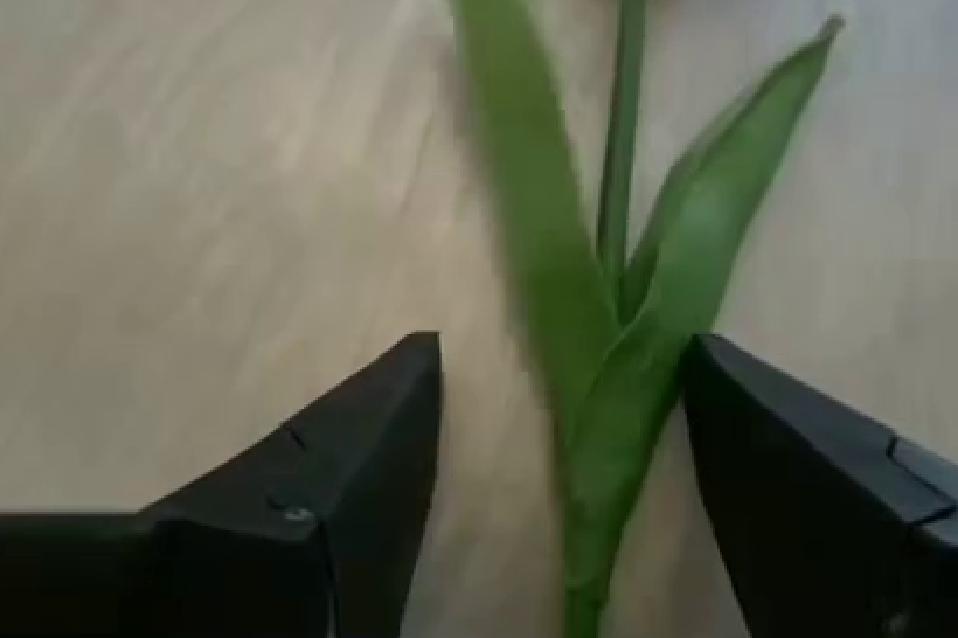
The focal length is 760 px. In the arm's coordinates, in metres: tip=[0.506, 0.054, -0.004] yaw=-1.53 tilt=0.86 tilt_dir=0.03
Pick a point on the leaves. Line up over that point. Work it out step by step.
Leaves: at (608, 470)
Spot straight below the gripper: (567, 370)
Gap right in the image ~ 0.004 m
Gap up in the image ~ -0.014 m
Image right, in the arm's axes = (cos(yaw), sin(yaw)) = (cos(-1.53), sin(-1.53)) = (0.041, -0.999)
Image up, in the arm's axes = (-sin(yaw), cos(yaw)) = (0.999, 0.041)
Move = gap right * image right + gap up * image up = 0.004 * (0.041, -0.999) + (-0.014) * (0.999, 0.041) = (-0.014, -0.005) m
Target = tip + move = (0.506, 0.054) + (-0.014, -0.005) = (0.492, 0.049) m
Length of the move = sqrt((-0.014)**2 + (-0.005)**2) = 0.015 m
Lined up before moving (within 0.02 m)? 0.015 < 0.02, so yes
